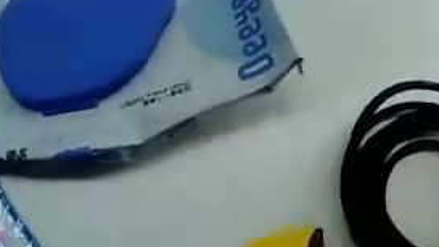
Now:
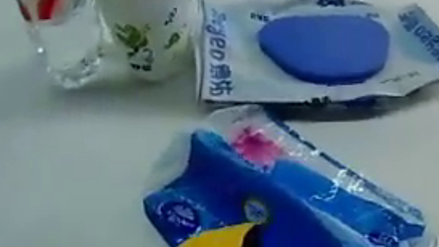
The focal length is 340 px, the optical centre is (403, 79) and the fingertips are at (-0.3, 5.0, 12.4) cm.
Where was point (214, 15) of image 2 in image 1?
out of view
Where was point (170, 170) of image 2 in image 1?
out of view
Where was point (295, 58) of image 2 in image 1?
[19, 66]
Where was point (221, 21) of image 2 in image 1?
out of view
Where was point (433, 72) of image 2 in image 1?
[221, 85]
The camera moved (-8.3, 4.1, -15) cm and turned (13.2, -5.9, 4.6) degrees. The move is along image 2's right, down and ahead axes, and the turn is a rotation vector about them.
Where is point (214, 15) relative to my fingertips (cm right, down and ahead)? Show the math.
Match in image 1: out of view, so can't triangulate
Estimated depth: about 22.8 cm
Right of the camera: about -14.4 cm
Down from the camera: about -4.9 cm
Offset = (right, down, depth) - fingertips = (-14.4, -4.9, 22.8) - (-0.3, 5.0, 12.4) = (-14.1, -9.9, 10.4) cm
Would the fingertips close on that exact spot? no
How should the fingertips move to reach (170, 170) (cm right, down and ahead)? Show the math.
Match in image 1: out of view, so can't triangulate
Estimated depth: about 15.2 cm
Right of the camera: about -12.9 cm
Down from the camera: about 5.0 cm
Offset = (right, down, depth) - fingertips = (-12.9, 5.0, 15.2) - (-0.3, 5.0, 12.4) = (-12.6, 0.0, 2.8) cm
Would the fingertips close on that exact spot? no
